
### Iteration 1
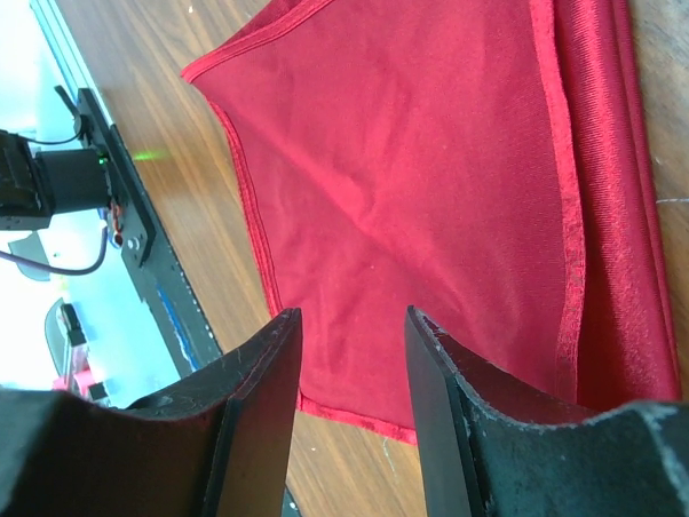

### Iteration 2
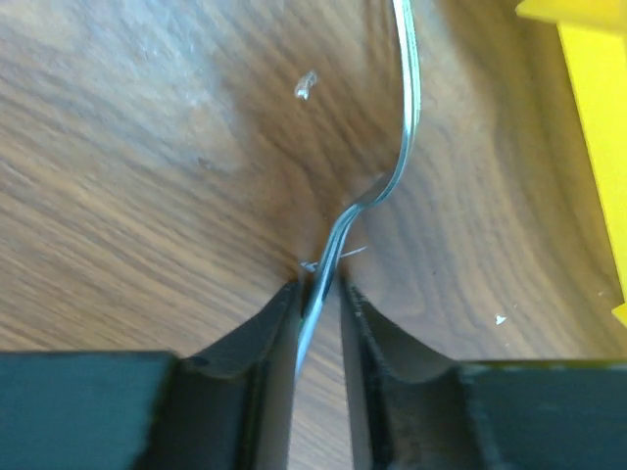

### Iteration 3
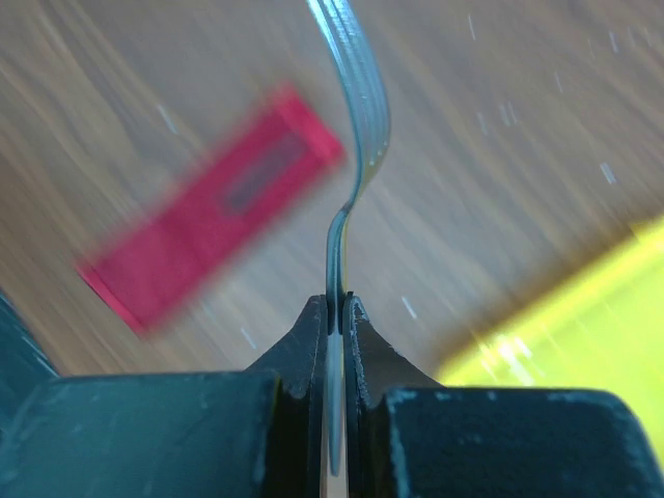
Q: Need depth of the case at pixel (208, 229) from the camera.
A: 34.4 cm
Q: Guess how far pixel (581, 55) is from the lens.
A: 33.7 cm
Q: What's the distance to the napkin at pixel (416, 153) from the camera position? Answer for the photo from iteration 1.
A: 18.9 cm
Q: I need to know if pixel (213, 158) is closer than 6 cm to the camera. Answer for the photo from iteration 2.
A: no
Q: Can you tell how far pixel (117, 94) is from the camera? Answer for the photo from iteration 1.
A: 44.4 cm
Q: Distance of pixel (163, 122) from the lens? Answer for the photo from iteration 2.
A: 11.1 cm
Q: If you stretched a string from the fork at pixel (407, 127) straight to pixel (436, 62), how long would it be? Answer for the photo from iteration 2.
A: 1.9 cm
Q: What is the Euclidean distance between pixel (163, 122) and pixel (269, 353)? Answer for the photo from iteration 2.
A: 7.4 cm
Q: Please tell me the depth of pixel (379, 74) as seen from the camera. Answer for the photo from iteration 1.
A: 19.5 cm
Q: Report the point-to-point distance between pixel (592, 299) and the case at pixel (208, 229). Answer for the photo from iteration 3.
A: 32.0 cm
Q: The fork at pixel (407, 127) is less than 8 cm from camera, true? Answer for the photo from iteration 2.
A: no
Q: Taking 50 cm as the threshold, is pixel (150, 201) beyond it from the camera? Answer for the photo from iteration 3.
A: no
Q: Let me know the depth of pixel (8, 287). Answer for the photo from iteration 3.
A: 37.9 cm
